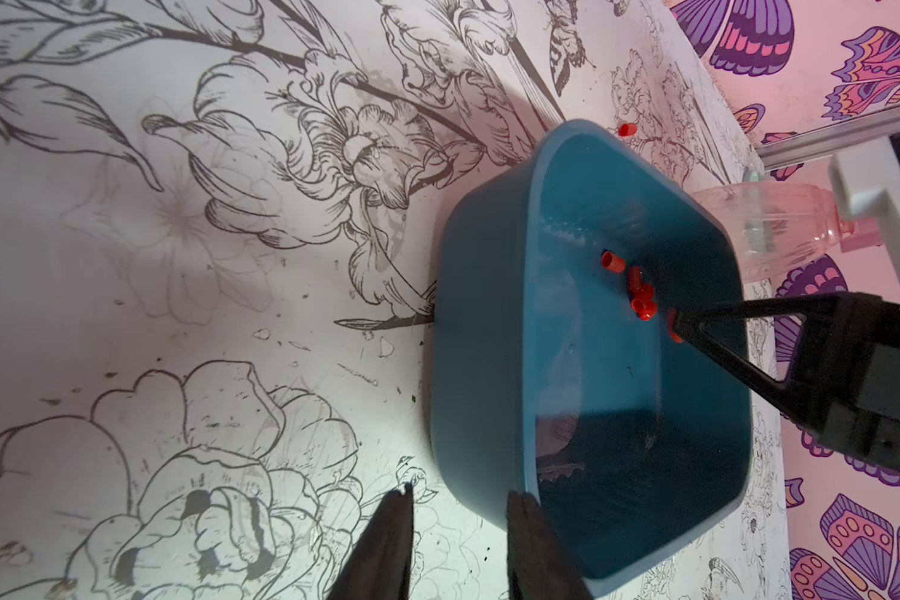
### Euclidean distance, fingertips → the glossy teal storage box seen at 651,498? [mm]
approx. 178 mm

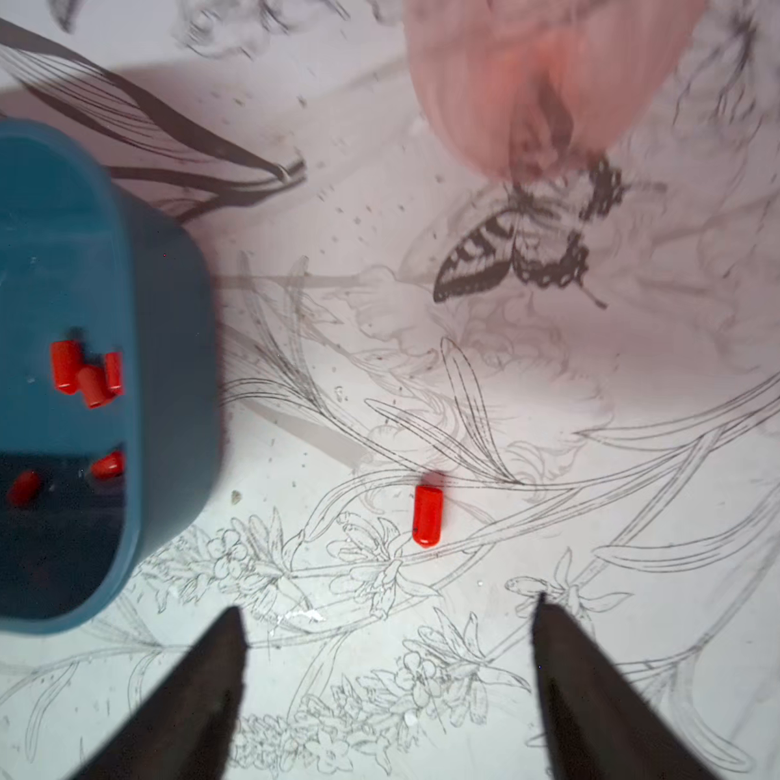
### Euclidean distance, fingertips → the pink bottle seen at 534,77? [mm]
approx. 188 mm

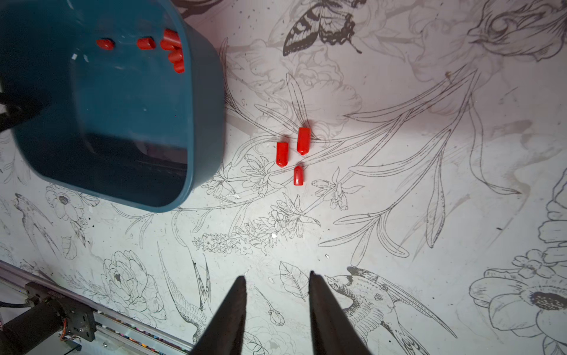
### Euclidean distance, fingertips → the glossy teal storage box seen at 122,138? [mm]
approx. 278 mm

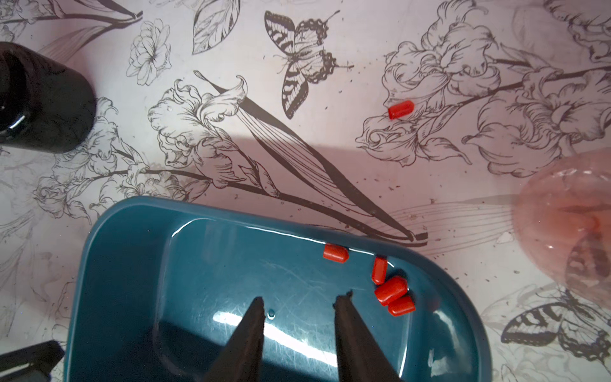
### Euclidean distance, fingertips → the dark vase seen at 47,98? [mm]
approx. 288 mm

